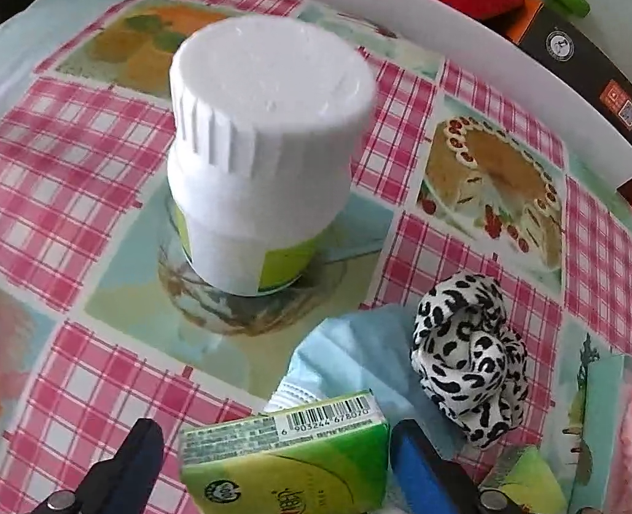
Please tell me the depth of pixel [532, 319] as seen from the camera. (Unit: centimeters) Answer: 19
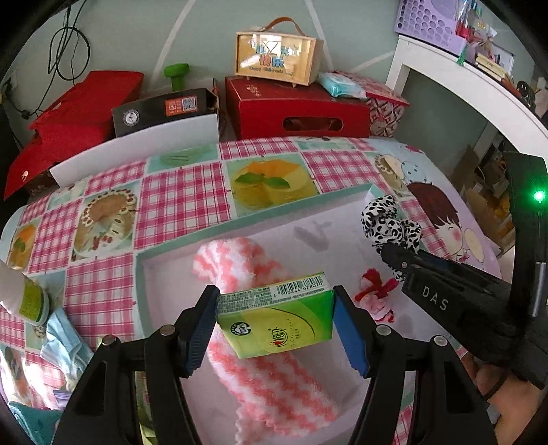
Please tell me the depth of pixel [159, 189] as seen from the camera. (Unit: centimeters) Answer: 25
